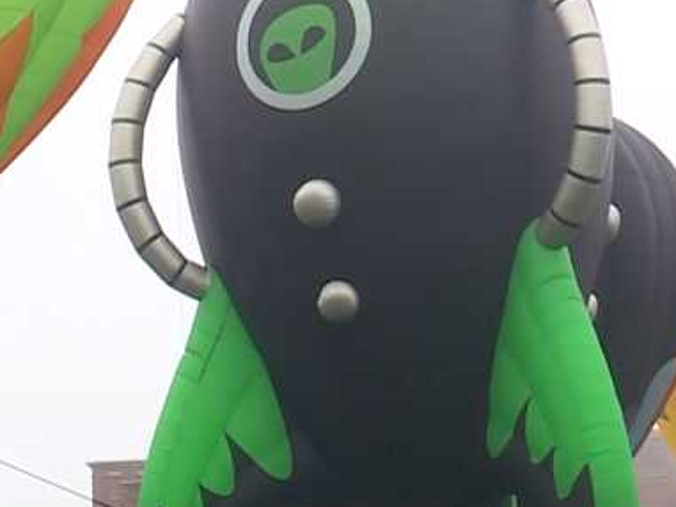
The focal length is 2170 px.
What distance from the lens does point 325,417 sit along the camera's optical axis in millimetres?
20877

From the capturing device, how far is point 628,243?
2543 centimetres

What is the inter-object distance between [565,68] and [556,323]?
2399 mm

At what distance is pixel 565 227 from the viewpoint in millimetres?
20301

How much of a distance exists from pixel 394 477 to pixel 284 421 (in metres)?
1.22

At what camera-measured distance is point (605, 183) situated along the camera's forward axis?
68.6 ft

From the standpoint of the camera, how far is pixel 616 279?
82.2ft

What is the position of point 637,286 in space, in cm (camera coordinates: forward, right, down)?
(2558, 342, 38)

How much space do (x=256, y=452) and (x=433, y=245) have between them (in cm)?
270

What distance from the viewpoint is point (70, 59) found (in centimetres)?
2423

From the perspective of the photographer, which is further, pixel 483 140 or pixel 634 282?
pixel 634 282

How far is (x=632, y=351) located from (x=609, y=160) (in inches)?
223

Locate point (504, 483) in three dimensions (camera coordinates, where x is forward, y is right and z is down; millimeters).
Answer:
(20784, 1559, 2167)

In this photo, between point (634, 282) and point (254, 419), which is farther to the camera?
point (634, 282)

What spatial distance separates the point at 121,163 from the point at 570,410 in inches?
195

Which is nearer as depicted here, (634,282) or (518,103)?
(518,103)

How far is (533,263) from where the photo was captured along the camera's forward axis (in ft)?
66.7

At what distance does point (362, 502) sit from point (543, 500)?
2161 millimetres

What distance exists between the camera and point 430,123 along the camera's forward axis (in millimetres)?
19899

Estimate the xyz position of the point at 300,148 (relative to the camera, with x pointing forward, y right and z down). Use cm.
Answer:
(2003, -34, -97)

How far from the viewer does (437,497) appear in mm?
21435
